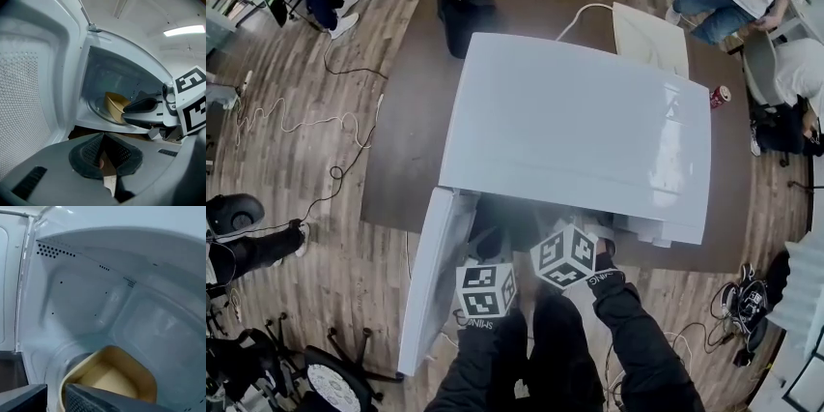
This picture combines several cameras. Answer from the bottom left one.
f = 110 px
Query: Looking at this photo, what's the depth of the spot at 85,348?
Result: Looks like 9.6 in.
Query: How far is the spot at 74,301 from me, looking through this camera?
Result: Around 9.3 in.
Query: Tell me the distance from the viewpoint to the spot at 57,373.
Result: About 5.9 in.
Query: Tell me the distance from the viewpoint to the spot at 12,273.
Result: 4.4 in or so.
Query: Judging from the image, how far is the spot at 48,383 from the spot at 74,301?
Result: The distance is about 6.7 in.
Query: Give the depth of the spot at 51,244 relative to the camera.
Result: It's roughly 5.1 in from the lens.
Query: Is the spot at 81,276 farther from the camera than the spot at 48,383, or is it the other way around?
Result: The spot at 81,276, it's more distant.
